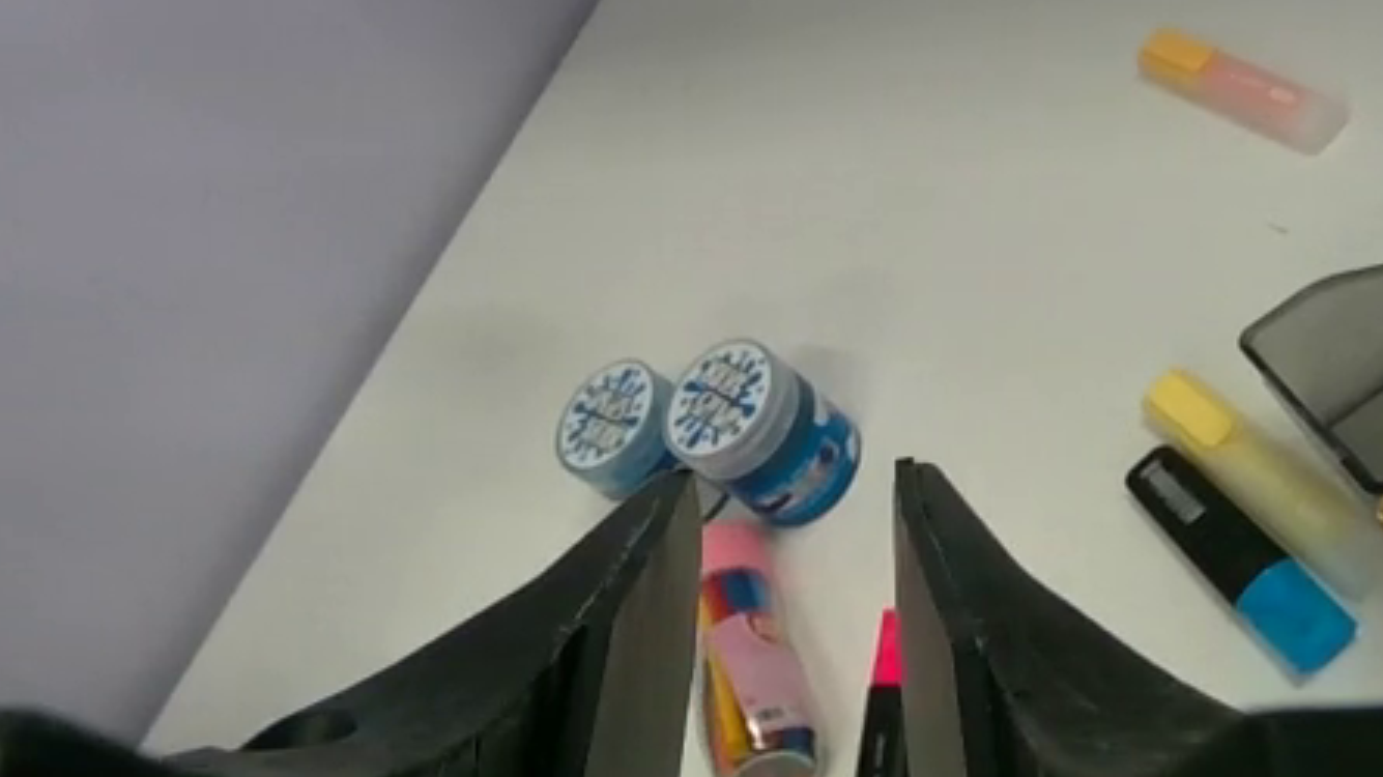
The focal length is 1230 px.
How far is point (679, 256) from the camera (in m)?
0.739
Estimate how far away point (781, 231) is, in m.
0.693
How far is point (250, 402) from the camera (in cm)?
86.5
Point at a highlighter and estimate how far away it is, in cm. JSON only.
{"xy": [1272, 592], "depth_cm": 41.1}
